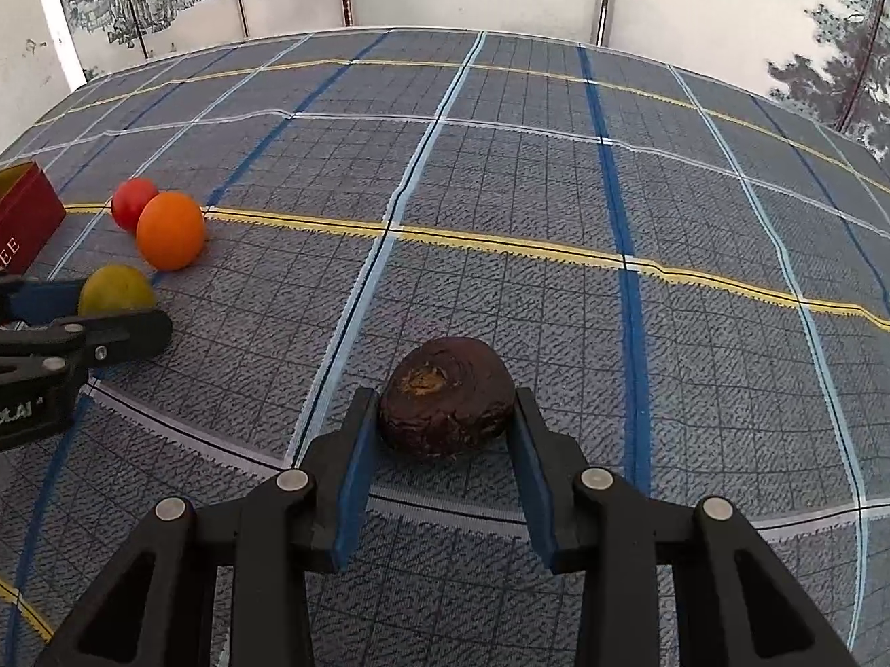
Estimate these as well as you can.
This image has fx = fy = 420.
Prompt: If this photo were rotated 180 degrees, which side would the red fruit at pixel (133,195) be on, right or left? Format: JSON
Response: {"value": "right"}

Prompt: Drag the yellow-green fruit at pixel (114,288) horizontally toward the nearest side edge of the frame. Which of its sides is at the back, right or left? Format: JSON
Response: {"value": "right"}

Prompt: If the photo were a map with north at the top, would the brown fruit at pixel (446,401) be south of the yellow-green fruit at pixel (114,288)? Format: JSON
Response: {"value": "yes"}

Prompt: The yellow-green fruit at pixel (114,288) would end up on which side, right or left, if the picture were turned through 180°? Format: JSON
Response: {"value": "right"}

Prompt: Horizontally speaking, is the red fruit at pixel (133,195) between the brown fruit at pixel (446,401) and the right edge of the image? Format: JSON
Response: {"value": "no"}

